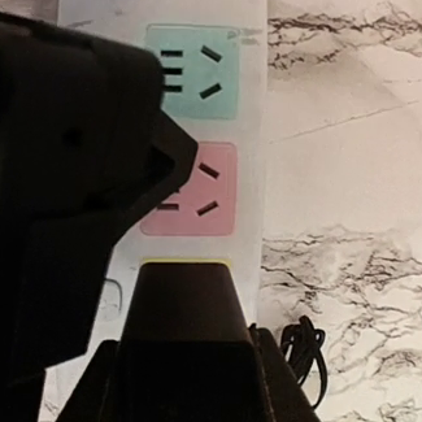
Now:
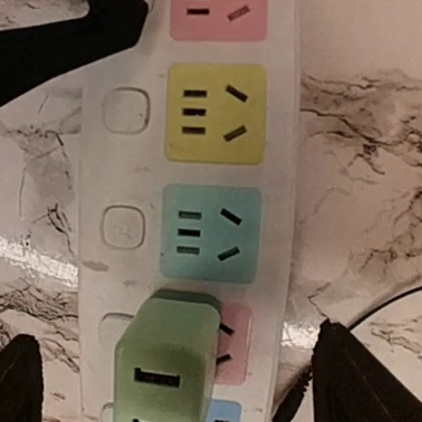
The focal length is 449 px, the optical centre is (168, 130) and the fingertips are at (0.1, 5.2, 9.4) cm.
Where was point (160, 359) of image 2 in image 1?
out of view
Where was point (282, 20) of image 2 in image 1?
[248, 212]
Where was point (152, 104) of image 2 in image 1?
[124, 295]
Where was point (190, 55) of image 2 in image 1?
[160, 249]
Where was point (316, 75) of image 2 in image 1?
[266, 236]
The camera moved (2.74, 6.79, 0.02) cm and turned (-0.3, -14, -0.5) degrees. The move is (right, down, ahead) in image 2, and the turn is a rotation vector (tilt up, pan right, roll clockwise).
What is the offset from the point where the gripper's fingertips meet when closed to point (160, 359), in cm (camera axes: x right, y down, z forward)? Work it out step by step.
Match in image 1: out of view, so can't triangulate
Estimated depth ≈ 11.0 cm
Right of the camera ≈ -0.2 cm
Down from the camera ≈ 6.1 cm
From the fingertips = (right, down, depth) − fingertips = (-0.2, 6.1, 11.0) − (0.1, 5.2, 9.4) = (-0.3, 0.9, 1.6) cm
Between the fingers? maybe
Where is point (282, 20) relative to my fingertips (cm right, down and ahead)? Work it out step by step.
Match in image 1: (248, 212)
Lens distortion: small
With the camera's turn undone = (248, 212) rotated by (0.3, 14, 0.5) degrees = (368, 217)
Parallax in y = 217 − 20 = 197 px
Pixels from centre = 217 − 130 = 87 px
Depth = (focal length × move down − pixels from centre × move ahead) ÷ parallax = (449 × 6.79 − 87 × 0.02) ÷ 197 = (3048.71 − 1.74) ÷ 197 = 3046.97 ÷ 197 = 15.5 cm
Right of the camera ≈ 4.1 cm
Down from the camera ≈ -4.0 cm
From the fingertips = (right, down, depth) − fingertips = (4.1, -4.0, 15.5) − (0.1, 5.2, 9.4) = (4.0, -9.2, 6.1) cm
Between the fingers? no
